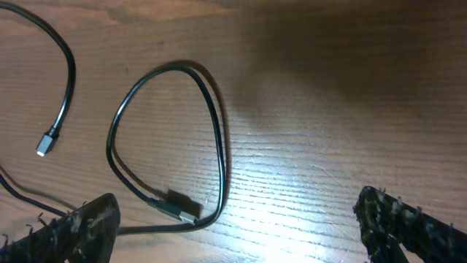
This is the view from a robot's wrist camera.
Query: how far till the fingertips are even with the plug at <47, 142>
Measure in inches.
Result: 4.7 inches
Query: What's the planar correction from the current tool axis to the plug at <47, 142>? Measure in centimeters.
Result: Left 17.0 centimeters / down 2.8 centimeters
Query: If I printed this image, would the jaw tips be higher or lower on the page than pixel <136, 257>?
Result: Higher
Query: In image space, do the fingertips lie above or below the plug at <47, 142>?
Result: Below
